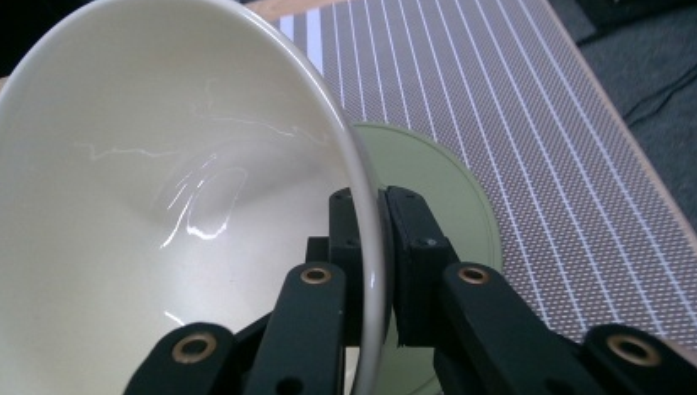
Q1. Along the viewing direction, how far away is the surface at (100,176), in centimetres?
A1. 16.8 centimetres

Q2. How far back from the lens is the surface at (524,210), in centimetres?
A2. 17.8 centimetres

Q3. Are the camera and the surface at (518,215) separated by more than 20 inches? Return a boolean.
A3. False

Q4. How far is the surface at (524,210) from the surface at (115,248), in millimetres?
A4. 198 millimetres

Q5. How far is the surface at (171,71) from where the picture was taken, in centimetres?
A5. 14.6 centimetres

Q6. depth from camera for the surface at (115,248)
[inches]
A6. 6.9 inches

